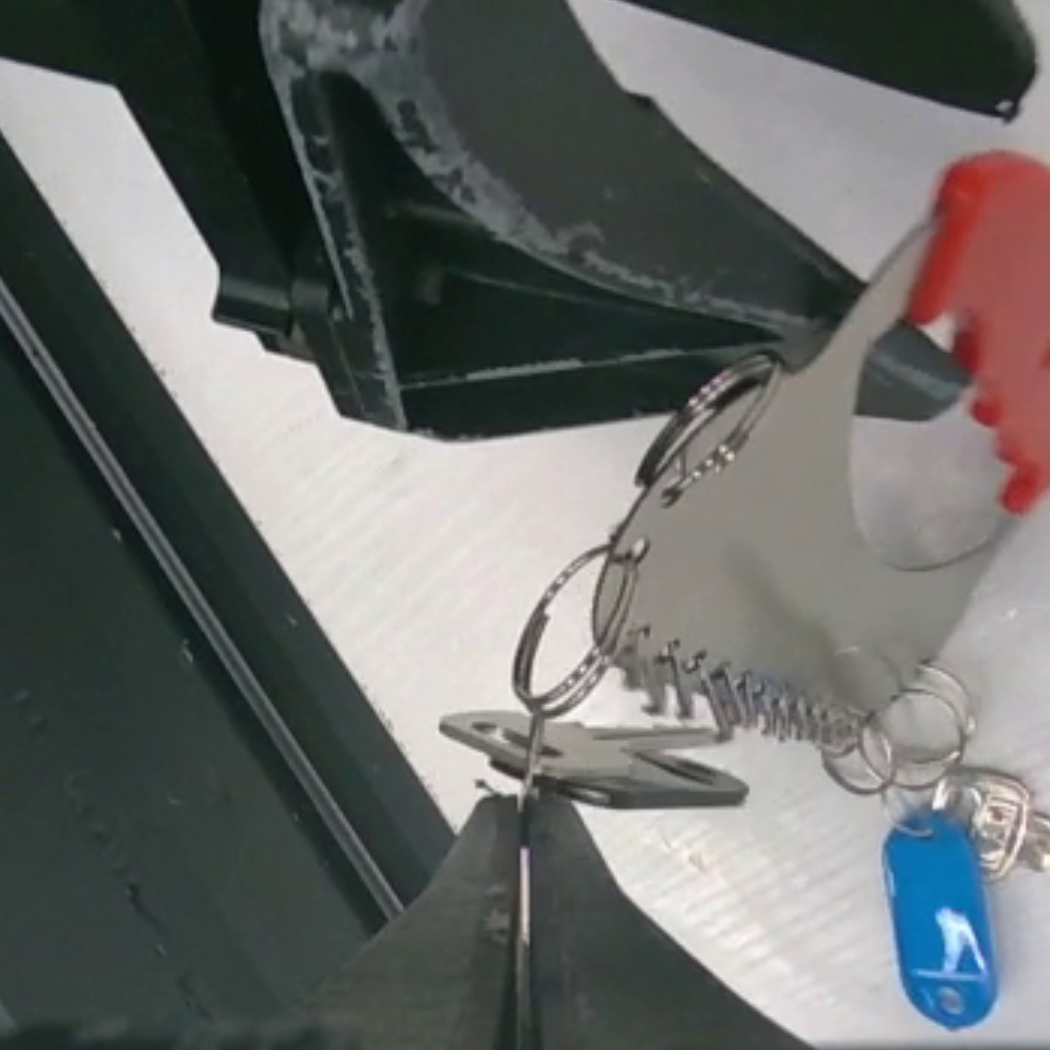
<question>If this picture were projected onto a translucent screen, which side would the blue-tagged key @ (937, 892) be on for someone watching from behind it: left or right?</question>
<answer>left</answer>
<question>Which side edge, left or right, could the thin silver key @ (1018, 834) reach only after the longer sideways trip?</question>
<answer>left</answer>
